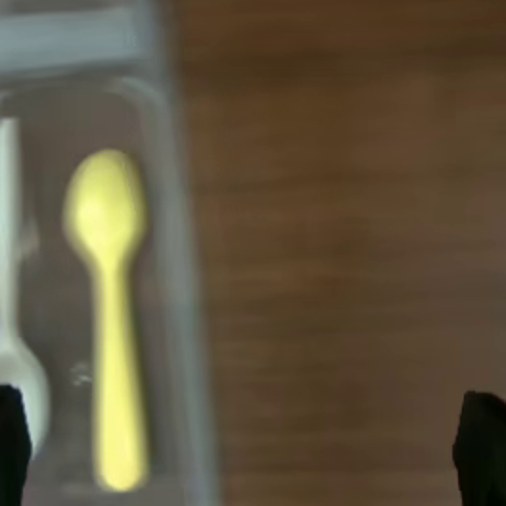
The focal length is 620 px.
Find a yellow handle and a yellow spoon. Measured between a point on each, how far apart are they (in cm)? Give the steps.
Yellow handle: at (119, 395), depth: about 29.1 cm
Yellow spoon: at (106, 221), depth: about 29.2 cm
Offset in the image plane: about 8.2 cm
Depth offset = 29.2 - 29.1 = 0.1 cm
Straight-line distance = sqrt(offset in the image plane^2 + depth offset^2) = sqrt(8.2^2 + 0.1^2) = 8.2 cm
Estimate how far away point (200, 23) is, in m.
0.312
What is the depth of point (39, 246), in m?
0.308
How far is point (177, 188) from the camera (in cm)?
30.8
